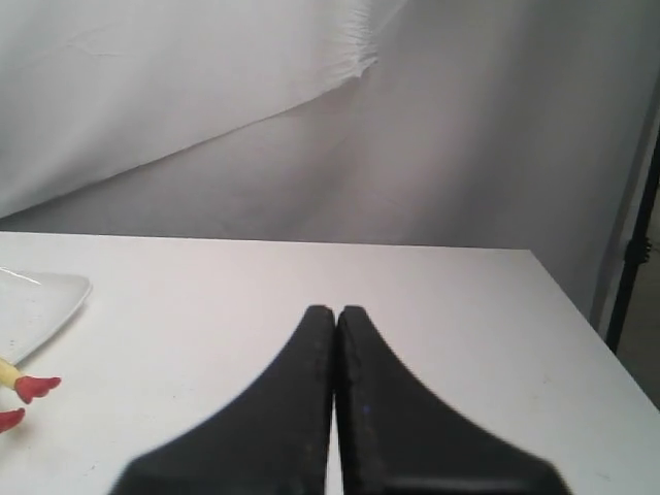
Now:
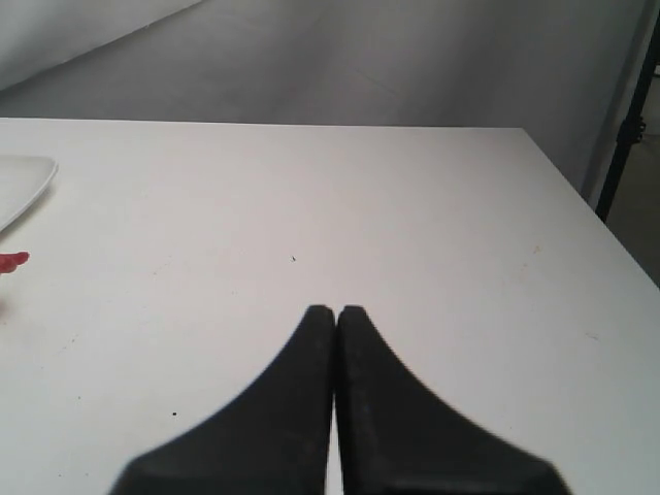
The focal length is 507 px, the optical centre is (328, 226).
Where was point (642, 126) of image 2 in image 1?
[649, 246]
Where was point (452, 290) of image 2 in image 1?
hidden
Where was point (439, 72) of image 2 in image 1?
[450, 191]
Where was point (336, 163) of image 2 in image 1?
[351, 282]
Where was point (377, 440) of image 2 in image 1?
on the gripper
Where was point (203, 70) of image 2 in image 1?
[231, 187]
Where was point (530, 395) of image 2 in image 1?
out of view
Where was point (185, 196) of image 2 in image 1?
[207, 315]
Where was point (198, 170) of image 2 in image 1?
[221, 288]
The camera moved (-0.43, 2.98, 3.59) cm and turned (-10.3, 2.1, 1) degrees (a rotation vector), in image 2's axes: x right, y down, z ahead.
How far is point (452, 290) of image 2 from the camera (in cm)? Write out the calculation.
In image 1: hidden, so can't triangulate
Estimated depth ≈ 41.4 cm
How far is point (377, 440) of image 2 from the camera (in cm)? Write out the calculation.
In image 1: it moves with the camera, so can't triangulate
Estimated depth ≈ 6.2 cm
